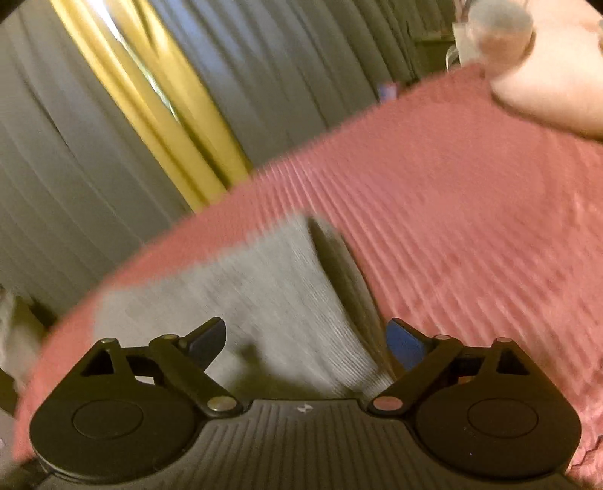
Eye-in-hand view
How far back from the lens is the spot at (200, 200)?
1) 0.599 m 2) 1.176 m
2)
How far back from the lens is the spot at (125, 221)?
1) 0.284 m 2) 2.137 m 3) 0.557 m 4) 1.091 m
4)
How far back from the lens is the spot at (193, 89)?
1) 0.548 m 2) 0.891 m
2)
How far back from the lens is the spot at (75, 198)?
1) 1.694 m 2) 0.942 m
2)
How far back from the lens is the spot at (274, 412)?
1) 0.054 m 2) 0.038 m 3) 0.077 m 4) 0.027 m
1)
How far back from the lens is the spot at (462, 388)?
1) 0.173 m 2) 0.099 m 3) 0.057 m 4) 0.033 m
3)
